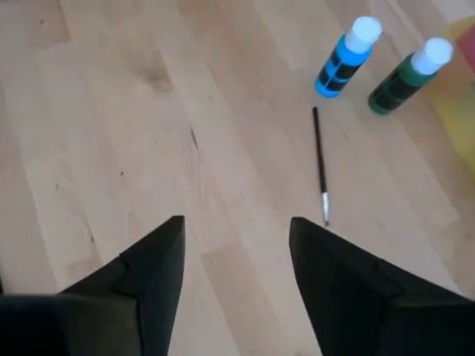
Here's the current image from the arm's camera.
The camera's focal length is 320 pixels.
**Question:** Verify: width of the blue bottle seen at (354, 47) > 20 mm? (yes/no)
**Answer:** Yes

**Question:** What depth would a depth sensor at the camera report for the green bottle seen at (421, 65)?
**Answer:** Approximately 306 mm

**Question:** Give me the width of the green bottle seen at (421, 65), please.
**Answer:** Approximately 32 mm

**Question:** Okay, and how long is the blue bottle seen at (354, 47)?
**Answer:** Approximately 99 mm

